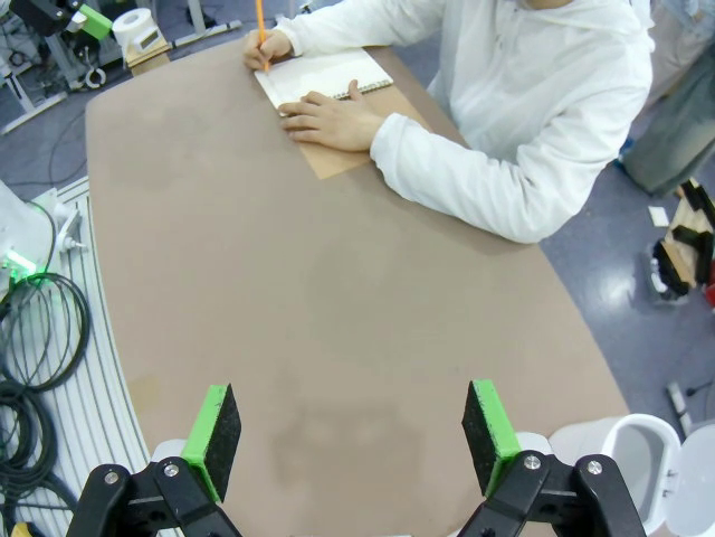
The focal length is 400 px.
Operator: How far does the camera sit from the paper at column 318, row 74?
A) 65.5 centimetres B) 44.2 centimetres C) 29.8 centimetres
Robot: A
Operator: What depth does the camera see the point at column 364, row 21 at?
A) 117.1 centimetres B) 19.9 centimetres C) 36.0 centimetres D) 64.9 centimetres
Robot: D
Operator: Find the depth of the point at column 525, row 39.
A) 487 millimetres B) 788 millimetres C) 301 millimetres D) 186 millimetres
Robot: A
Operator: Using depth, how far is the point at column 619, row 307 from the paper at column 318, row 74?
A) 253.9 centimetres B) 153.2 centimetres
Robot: B
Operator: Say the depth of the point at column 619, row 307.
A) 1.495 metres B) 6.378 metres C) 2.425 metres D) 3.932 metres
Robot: A
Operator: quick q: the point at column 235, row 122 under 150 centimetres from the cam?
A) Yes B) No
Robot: A
